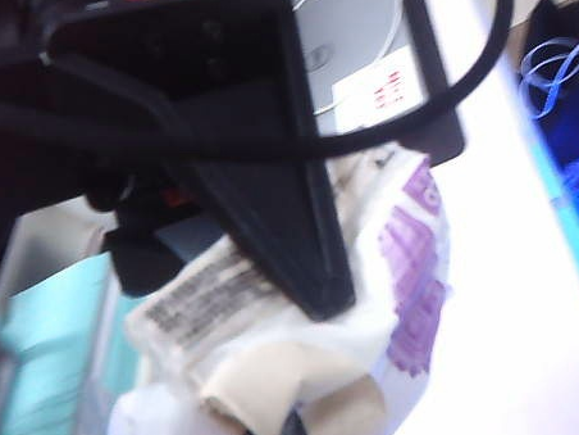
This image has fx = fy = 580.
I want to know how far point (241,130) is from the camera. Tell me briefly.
Estimated at 143 mm.
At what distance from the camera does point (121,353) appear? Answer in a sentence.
That's 515 mm.
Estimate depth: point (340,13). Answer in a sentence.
The camera is 718 mm from point (340,13).
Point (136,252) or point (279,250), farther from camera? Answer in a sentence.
Point (136,252) is more distant.
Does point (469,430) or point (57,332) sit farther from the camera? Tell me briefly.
Point (57,332).
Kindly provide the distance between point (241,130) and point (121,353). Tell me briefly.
Best guess: 418 mm.
